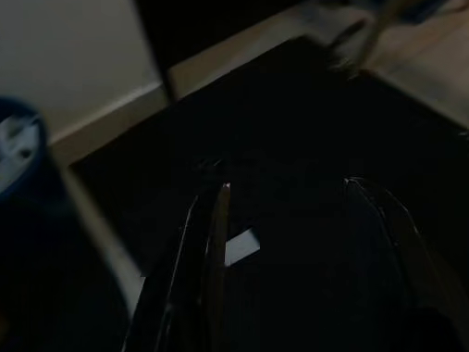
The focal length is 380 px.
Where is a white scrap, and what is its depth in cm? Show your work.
Location: (241, 246)
Opposite edges: (233, 238), (244, 257)
Size in the image = √((244 - 233)² + (257 - 238)²) = 22 px
True size ≈ 4.9 cm
Distance from the camera = focal length · true size / size in the image = 380 · 4.9 / 22 = 84.6 cm
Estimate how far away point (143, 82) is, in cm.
106.3
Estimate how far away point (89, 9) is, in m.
0.86
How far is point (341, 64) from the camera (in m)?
1.21
